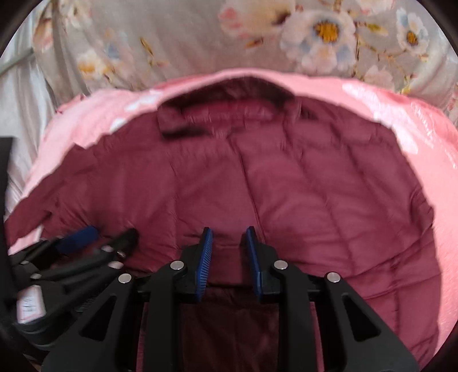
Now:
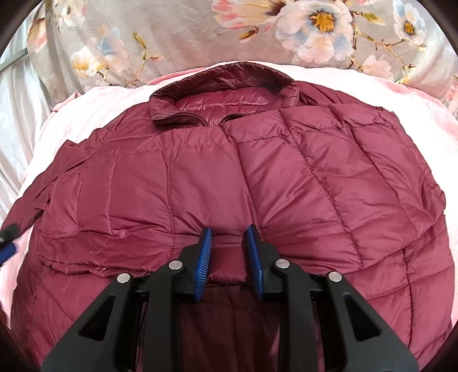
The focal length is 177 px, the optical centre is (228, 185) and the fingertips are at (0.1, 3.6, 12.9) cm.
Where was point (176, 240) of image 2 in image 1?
[179, 243]
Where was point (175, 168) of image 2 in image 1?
[181, 176]
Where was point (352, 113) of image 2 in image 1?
[350, 132]
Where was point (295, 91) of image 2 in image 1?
[297, 106]
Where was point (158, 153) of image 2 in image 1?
[166, 161]
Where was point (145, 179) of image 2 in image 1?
[152, 186]
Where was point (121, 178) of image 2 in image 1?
[129, 184]
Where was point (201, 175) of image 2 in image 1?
[206, 183]
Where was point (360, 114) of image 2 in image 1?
[357, 133]
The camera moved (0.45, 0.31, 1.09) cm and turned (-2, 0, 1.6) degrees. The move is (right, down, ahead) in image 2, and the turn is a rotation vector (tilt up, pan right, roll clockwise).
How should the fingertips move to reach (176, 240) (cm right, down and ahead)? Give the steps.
Match in image 1: (179, 243)
Lens distortion: small
With the camera's turn undone = (179, 243) rotated by (2, 0, -1.6) degrees = (181, 238)
Parallax in x = 181 - 176 = 5 px, too small to triangulate
Depth by eye ≈ 11.8 cm
Right of the camera ≈ -3.7 cm
Down from the camera ≈ 3.9 cm
Offset = (right, down, depth) - fingertips = (-3.7, 3.9, 11.8) - (0.1, 3.6, 12.9) = (-3.8, 0.3, -1.1) cm
Between the fingers? maybe
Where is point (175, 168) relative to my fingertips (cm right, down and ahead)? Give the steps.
Match in image 1: (181, 176)
Lens distortion: small
With the camera's turn undone = (181, 176) rotated by (2, 0, -1.6) degrees = (181, 171)
Parallax in x = 181 - 175 = 6 px, too small to triangulate
Depth by eye ≈ 14.6 cm
Right of the camera ≈ -4.5 cm
Down from the camera ≈ -1.5 cm
Offset = (right, down, depth) - fingertips = (-4.5, -1.5, 14.6) - (0.1, 3.6, 12.9) = (-4.6, -5.1, 1.7) cm
Between the fingers? no
